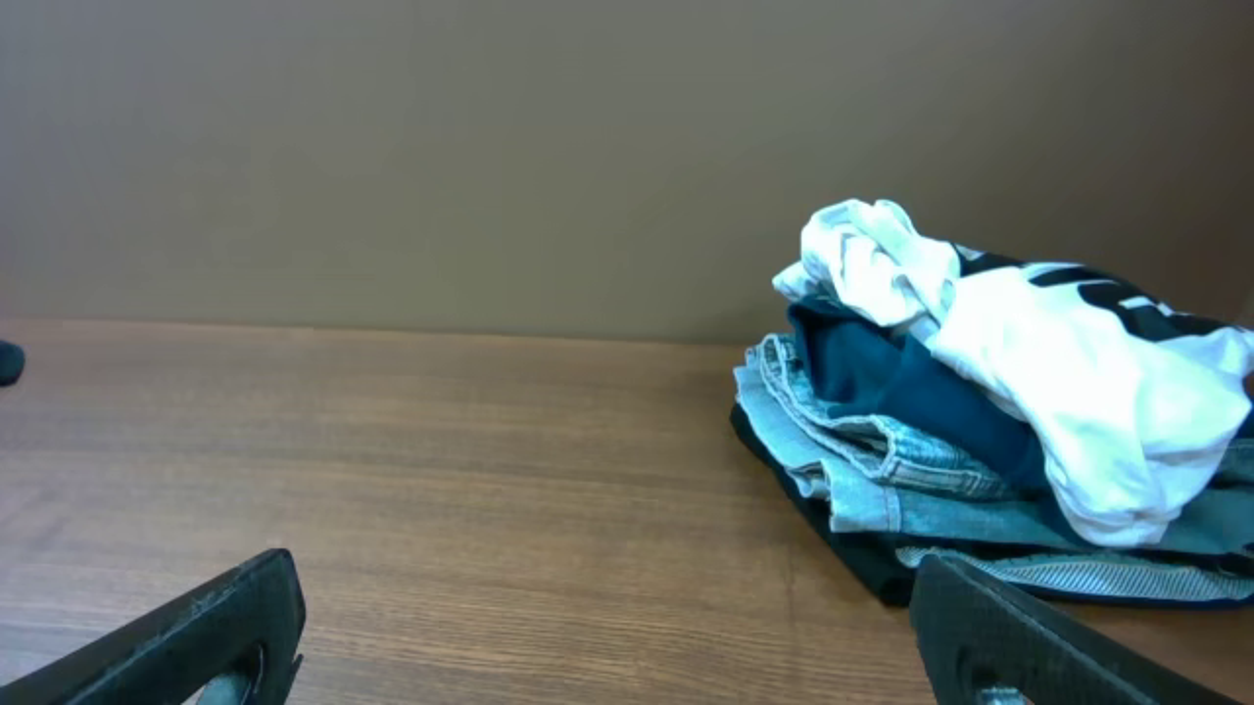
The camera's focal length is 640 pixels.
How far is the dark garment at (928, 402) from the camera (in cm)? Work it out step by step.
Actual span: about 15.2 cm
Opposite edges: (796, 342), (1044, 456)
Apparent span = sqrt((1044 - 796)^2 + (456 - 342)^2) = 273 px
Distance = focal length * actual span / apparent span = 640 * 15.2 / 273 = 35.6 cm
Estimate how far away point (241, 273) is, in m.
0.65
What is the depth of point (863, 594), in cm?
34.1
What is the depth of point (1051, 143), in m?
0.53
